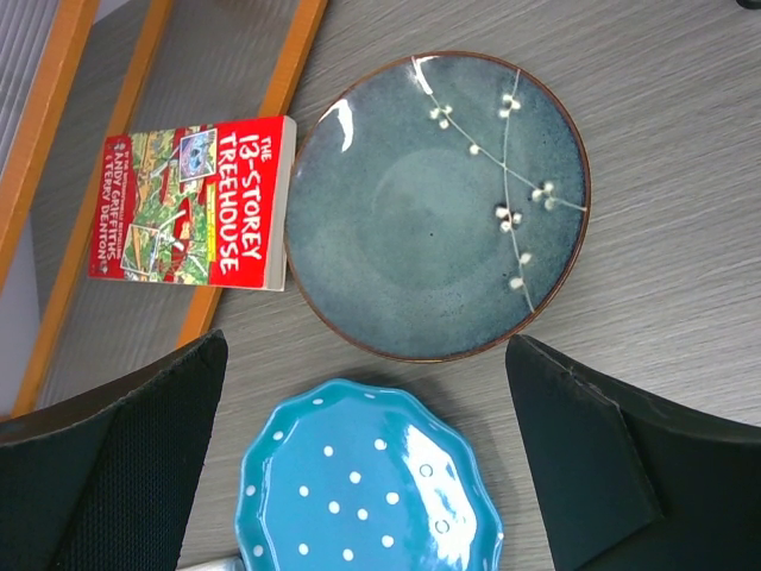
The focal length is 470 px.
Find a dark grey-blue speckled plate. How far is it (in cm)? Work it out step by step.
Location: (434, 202)
Edge pixels: (419, 361), (458, 53)
Size in the image = √((458 − 419)² + (361 − 53)²) = 310 px
Physical size ≈ 20.8 cm
Depth = focal length × physical size / size in the image = 470 × 20.8 / 310 = 31.5 cm
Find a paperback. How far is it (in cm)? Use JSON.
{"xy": [196, 202], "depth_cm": 36.5}
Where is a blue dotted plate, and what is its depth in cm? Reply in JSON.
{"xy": [369, 488], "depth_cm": 32.6}
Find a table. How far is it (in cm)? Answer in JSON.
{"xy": [690, 143], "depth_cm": 28.0}
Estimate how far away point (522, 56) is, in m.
0.323
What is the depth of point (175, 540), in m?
0.111
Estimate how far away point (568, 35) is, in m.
0.313
